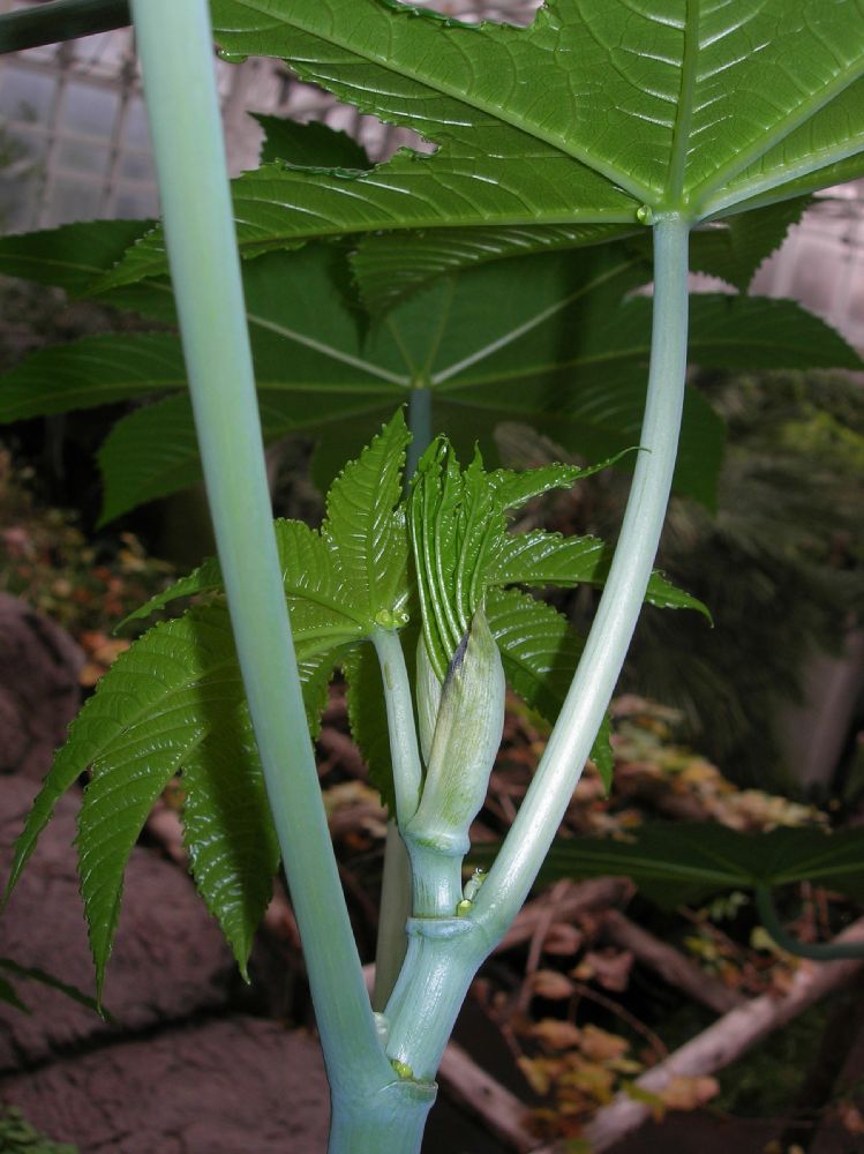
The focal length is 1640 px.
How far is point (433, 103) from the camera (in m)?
0.390
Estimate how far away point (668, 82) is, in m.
0.383
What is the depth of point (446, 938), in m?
0.320
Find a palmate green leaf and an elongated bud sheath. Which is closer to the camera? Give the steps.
Palmate green leaf: pixel (210, 706), depth ≈ 41.3 cm
Elongated bud sheath: pixel (463, 741), depth ≈ 32.7 cm
Comparison: 32.7 < 41.3
Closer to the camera: elongated bud sheath
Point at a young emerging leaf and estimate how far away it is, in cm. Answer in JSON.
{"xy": [489, 548], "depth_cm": 35.8}
